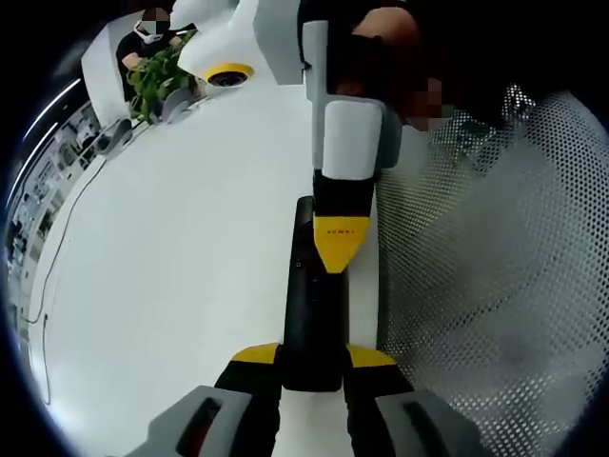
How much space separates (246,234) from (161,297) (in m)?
0.10

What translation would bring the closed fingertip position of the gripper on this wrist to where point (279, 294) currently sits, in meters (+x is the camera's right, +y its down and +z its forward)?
(-0.022, -0.015, 0.014)

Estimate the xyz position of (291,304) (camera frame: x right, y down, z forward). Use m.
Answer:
(-0.014, 0.038, 0.124)

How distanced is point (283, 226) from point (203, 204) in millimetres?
96

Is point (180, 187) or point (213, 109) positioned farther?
point (213, 109)

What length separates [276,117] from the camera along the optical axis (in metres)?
0.28

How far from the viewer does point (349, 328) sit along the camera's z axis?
0.410 feet

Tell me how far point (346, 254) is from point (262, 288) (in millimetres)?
74

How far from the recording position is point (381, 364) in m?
0.08

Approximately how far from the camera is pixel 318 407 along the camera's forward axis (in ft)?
0.32

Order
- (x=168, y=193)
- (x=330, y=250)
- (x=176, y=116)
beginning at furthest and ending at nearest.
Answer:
(x=176, y=116), (x=168, y=193), (x=330, y=250)

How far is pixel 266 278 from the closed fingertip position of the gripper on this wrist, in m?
0.05

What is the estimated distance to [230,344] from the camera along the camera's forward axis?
11.9cm

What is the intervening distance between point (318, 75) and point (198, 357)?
173 millimetres

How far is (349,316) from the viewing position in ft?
0.42

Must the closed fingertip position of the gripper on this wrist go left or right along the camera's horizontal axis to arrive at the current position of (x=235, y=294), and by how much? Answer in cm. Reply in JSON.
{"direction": "left", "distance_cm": 5.6}

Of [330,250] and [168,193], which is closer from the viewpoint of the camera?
[330,250]

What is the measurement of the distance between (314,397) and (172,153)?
1.255ft

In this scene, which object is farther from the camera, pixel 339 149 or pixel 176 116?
pixel 176 116

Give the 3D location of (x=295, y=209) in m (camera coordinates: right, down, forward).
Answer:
(-0.017, -0.030, 0.177)

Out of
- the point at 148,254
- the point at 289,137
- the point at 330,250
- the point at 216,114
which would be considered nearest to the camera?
the point at 330,250

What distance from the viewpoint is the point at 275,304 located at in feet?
0.44

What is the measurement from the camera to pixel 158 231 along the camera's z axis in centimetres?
17.0

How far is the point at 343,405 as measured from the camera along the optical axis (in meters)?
0.10

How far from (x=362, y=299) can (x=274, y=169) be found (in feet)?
0.53

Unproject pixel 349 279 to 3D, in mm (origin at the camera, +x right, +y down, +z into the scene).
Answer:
(26, 26, 143)

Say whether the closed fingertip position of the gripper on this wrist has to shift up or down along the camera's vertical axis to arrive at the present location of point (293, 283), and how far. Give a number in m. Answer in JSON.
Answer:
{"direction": "up", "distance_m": 0.025}
